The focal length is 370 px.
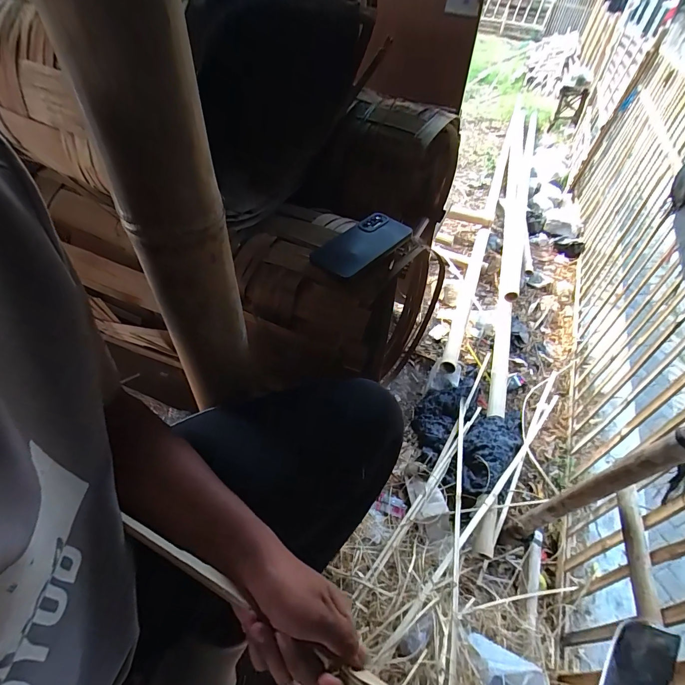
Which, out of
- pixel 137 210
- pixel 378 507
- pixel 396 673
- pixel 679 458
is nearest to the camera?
pixel 137 210

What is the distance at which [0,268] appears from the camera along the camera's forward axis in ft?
0.76

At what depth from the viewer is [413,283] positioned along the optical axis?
96.1 centimetres

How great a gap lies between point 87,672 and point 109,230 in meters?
0.55

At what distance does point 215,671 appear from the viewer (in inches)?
18.00

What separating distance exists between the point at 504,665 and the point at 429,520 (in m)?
0.38

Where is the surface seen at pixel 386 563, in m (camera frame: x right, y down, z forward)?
(0.129, 0.654, 1.090)

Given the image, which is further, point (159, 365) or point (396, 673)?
point (396, 673)

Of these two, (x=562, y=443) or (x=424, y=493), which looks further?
(x=562, y=443)

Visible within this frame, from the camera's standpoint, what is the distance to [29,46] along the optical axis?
14.91 inches

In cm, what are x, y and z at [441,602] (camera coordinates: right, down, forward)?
(25.8, 68.2, 96.5)

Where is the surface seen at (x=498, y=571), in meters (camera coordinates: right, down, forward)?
(0.479, 0.704, 1.132)

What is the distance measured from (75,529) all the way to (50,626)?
0.209 ft

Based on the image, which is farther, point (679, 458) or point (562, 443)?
point (562, 443)

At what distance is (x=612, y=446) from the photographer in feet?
3.71

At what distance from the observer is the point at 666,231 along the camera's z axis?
1411 millimetres

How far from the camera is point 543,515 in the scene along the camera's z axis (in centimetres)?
102.4

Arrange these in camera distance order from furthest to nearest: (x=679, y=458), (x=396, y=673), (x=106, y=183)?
1. (x=396, y=673)
2. (x=679, y=458)
3. (x=106, y=183)

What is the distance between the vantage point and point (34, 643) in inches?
10.04

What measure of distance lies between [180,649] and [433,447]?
1.02 meters

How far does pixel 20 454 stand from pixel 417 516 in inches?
44.82

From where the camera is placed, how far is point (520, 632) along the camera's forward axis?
93.9cm

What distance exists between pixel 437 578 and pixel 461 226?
227.4cm
